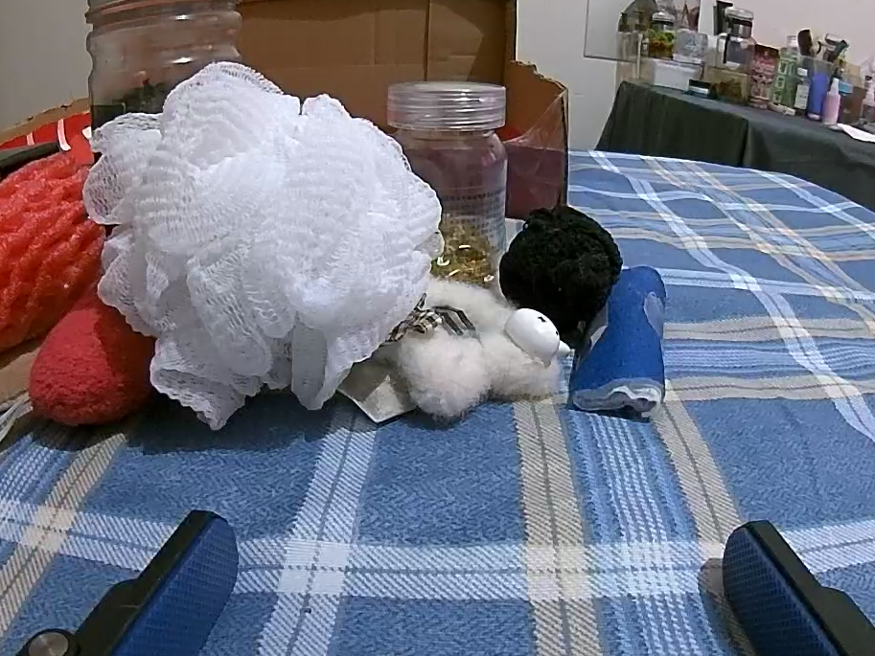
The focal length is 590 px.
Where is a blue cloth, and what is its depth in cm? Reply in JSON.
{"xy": [617, 369], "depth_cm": 15.8}
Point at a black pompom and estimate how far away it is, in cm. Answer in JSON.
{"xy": [559, 269], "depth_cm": 17.1}
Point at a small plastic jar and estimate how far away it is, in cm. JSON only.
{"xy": [165, 18], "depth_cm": 14.3}
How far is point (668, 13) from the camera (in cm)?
124.0
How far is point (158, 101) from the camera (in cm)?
15.6
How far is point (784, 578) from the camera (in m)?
0.08
